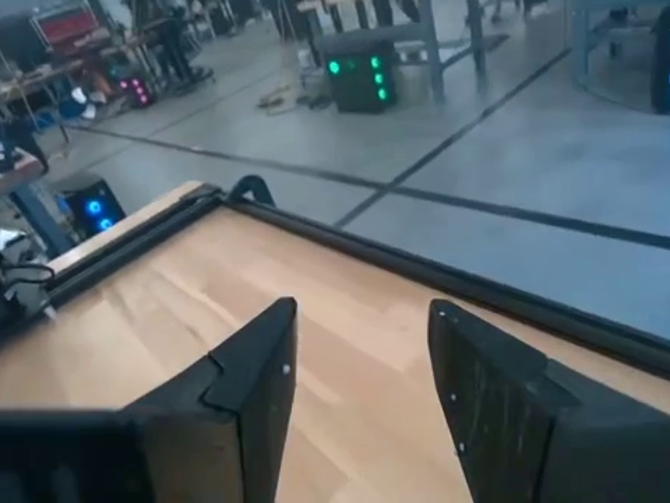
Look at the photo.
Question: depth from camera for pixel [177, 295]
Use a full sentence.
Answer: Relative to the camera, pixel [177, 295] sits at a depth of 2.0 feet.

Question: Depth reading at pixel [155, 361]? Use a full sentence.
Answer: Relative to the camera, pixel [155, 361] sits at a depth of 1.6 feet.

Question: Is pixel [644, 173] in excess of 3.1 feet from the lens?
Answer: yes

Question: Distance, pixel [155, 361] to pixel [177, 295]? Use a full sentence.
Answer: Taking depth into account, pixel [155, 361] and pixel [177, 295] are 0.4 feet apart.

